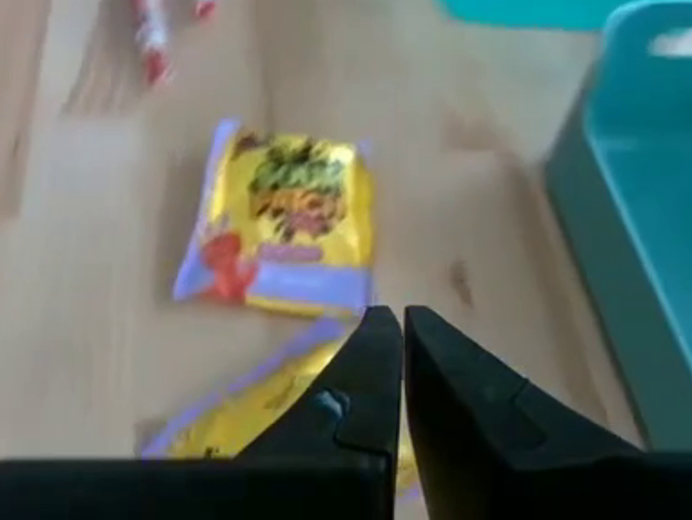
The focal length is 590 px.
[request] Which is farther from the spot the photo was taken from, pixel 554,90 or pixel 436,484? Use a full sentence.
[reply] Checking pixel 554,90 against pixel 436,484, the farther from the camera turns out to be pixel 554,90.
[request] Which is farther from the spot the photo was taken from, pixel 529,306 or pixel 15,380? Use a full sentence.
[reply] Checking pixel 529,306 against pixel 15,380, the farther from the camera turns out to be pixel 529,306.
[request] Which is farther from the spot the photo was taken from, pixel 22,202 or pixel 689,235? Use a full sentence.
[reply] Checking pixel 22,202 against pixel 689,235, the farther from the camera turns out to be pixel 689,235.
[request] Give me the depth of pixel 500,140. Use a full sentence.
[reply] Along the camera's viewing axis, pixel 500,140 is 286 mm out.
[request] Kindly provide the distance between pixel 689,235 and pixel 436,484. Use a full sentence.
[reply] As the crow flies, pixel 689,235 to pixel 436,484 is 248 mm.
